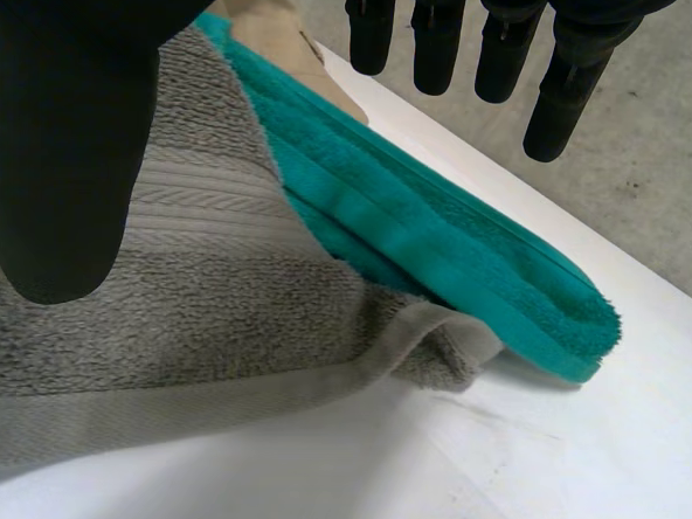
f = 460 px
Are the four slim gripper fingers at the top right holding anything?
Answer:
No, nothing
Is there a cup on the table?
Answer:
No
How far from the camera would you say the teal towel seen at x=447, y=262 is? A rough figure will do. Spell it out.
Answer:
Twenty-three centimetres
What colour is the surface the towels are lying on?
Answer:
White
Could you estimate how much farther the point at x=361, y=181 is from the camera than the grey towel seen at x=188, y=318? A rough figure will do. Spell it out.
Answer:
Six centimetres
